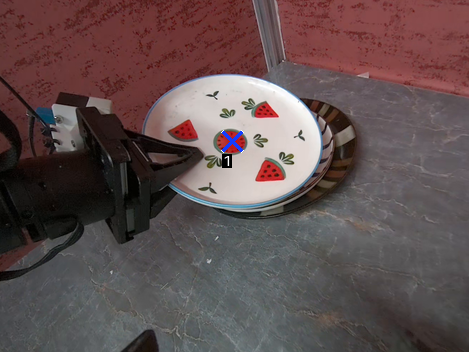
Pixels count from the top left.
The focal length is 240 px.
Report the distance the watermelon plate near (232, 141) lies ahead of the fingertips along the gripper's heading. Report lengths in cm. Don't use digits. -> twenty-three centimetres
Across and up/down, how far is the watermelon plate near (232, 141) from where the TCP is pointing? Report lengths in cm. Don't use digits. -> left four centimetres; up two centimetres
